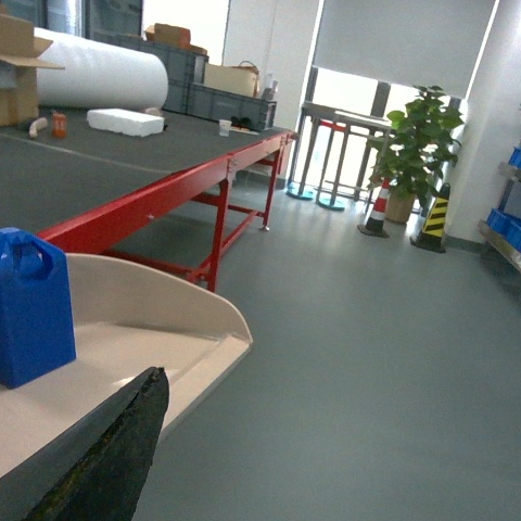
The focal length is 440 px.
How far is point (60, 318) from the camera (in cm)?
29.2
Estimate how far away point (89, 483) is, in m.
0.070
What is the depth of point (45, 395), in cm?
27.4
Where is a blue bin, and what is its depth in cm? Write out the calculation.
Position in the image: (11, 274)
Endpoints: (4, 229), (32, 379)
Size in pixels = √((32 - 4)² + (379 - 229)²) = 153 px
Actual size ≈ 9.8 cm
Depth = focal length · actual size / size in pixels = 440 · 9.8 / 153 = 28.2 cm
